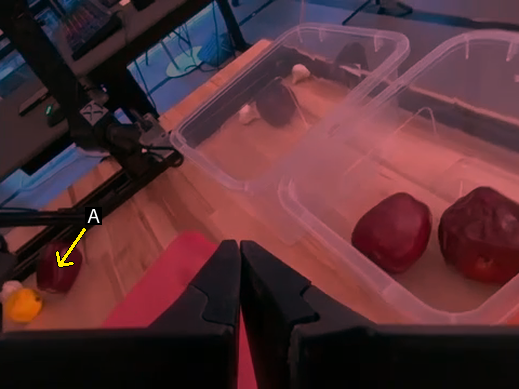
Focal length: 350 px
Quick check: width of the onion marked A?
About 0.063 m across.
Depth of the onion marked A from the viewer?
0.569 m, roughly.
